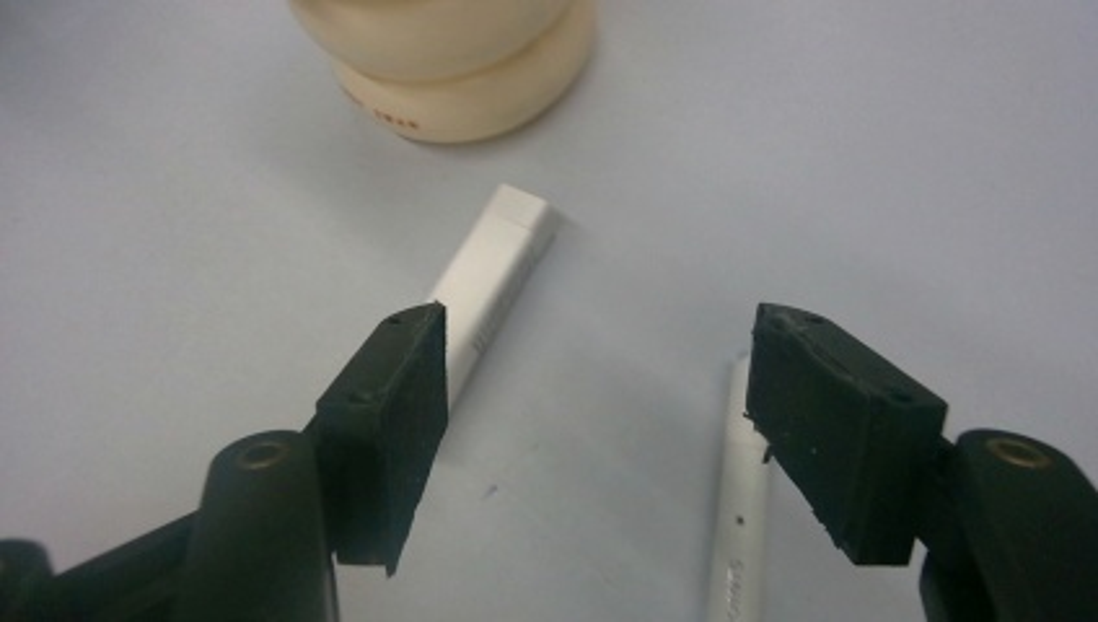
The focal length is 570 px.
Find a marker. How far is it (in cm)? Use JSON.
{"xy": [736, 532], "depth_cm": 15.3}
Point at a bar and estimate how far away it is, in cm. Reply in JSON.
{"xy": [501, 278], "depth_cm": 17.1}
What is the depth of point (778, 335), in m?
0.091
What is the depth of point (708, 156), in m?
0.198
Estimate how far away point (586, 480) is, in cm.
16.6
